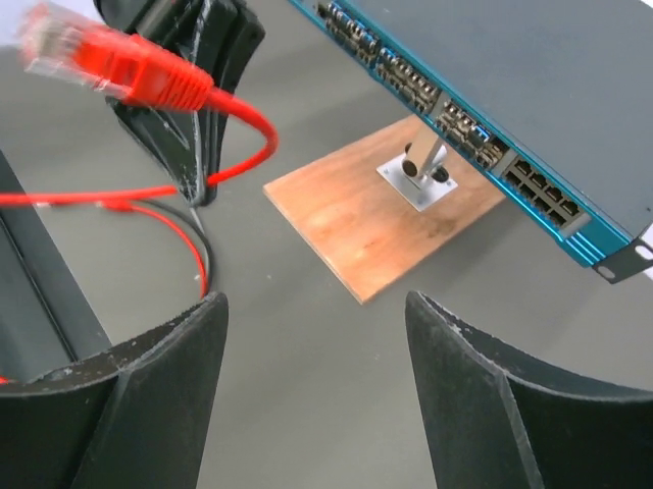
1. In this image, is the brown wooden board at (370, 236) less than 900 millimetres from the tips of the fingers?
yes
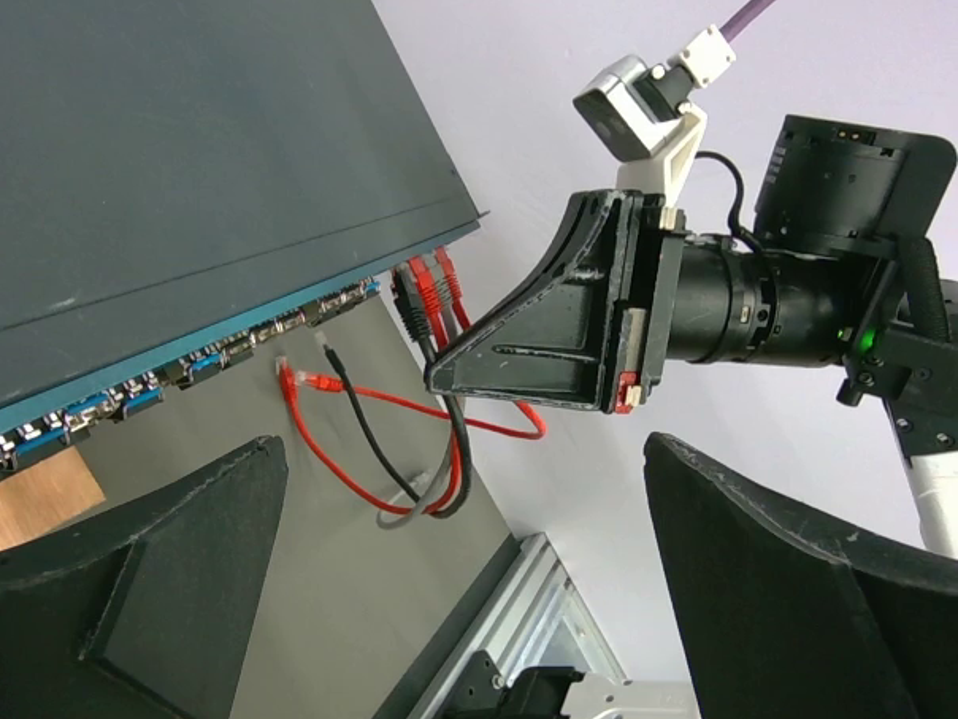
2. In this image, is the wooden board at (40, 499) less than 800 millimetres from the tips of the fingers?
yes
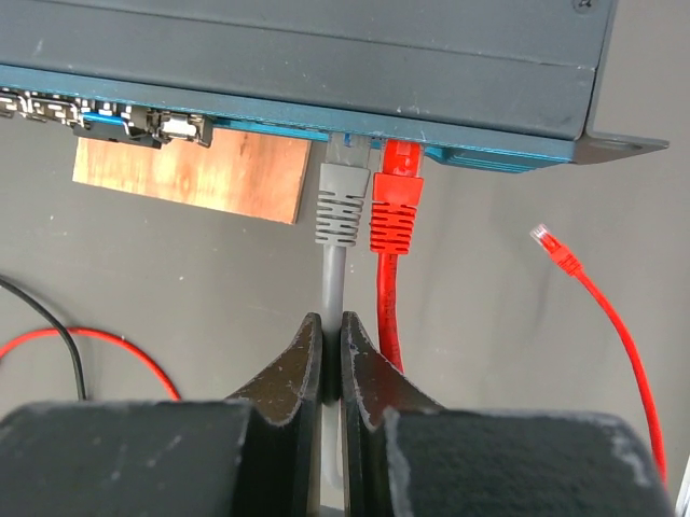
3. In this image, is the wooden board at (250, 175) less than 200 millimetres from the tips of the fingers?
no
